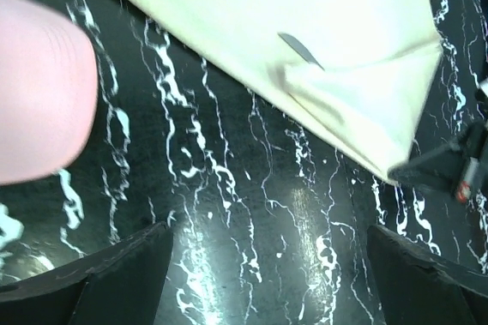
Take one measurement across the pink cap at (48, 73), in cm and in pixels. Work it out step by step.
True span ≈ 13.7 cm
Edge pixels: (48, 8), (48, 174)
Apparent span = 174 − 8 = 166 px
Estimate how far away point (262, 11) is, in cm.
38.2
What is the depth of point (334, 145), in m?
0.417
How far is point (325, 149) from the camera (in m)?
0.411
